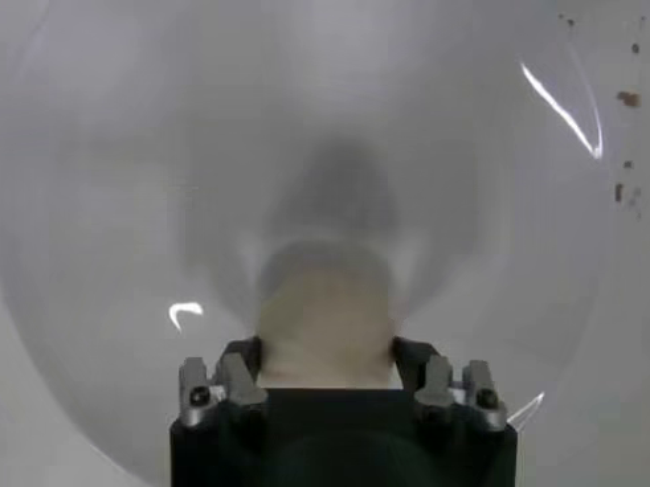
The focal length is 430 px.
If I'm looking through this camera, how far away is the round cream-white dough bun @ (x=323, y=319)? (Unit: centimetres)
22.6
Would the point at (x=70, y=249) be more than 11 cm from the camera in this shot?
Yes.
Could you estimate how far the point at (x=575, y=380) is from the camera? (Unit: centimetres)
27.6
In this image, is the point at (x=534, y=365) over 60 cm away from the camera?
No.
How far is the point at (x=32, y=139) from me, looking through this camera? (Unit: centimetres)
19.8
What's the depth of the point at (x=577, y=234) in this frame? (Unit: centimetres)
25.0
